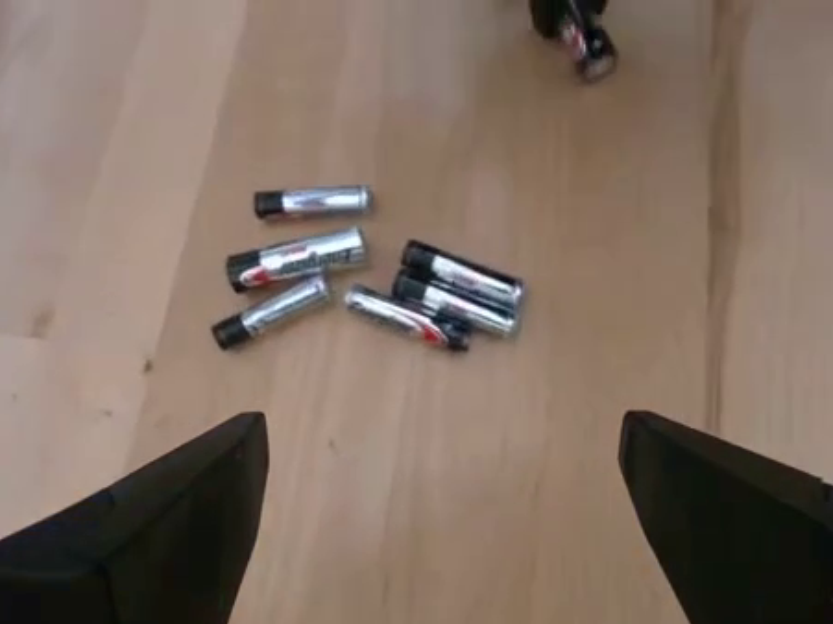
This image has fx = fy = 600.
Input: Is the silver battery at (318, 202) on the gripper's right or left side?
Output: Left.
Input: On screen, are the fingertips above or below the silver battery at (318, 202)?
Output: Below.
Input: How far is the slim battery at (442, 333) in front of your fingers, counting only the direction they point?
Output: About 8.8 cm.
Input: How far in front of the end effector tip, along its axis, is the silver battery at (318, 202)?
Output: About 12.3 cm.
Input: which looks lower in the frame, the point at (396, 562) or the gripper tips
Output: The point at (396, 562).
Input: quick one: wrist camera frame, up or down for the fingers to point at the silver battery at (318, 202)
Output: Up.
